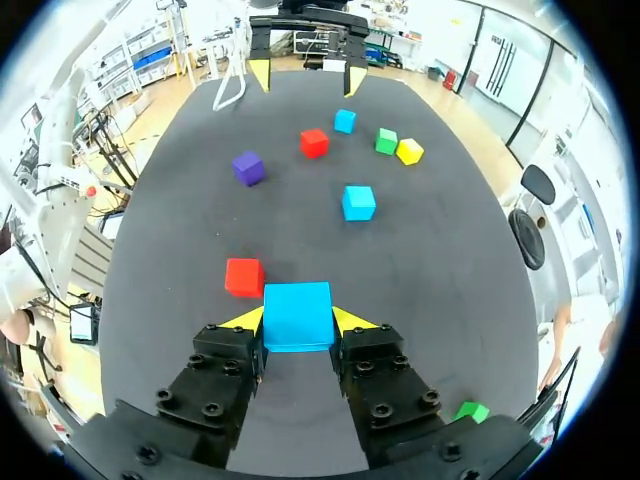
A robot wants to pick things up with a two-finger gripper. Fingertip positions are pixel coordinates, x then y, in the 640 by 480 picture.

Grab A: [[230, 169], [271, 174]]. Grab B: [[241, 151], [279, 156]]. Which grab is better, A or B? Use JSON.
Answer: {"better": "A", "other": "misses"}

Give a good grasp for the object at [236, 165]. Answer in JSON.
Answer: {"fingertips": [[232, 183], [264, 163]]}

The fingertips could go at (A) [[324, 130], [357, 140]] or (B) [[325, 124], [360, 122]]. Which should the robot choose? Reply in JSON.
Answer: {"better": "B", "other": "misses"}

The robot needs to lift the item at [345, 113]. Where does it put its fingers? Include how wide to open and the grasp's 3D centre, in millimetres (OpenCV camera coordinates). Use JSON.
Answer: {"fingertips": [[330, 121], [359, 128]], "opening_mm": 53, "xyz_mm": [69, -192, 339]}

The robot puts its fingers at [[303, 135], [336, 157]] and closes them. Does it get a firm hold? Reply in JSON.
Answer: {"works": true}

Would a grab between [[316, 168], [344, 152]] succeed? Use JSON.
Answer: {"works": false, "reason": "misses"}

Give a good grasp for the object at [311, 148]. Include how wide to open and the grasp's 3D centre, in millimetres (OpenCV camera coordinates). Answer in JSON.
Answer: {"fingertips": [[303, 158], [331, 143]], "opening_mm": 58, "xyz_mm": [18, -121, 298]}

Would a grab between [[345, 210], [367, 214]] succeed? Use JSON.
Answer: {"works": false, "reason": "too_narrow"}

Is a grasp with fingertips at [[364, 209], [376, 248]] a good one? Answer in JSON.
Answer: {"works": false, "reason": "finger_hits_object"}

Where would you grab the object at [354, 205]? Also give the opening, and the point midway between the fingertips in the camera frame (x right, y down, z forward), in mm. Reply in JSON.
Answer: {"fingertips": [[335, 207], [376, 208]], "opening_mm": 53, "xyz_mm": [61, -30, 249]}

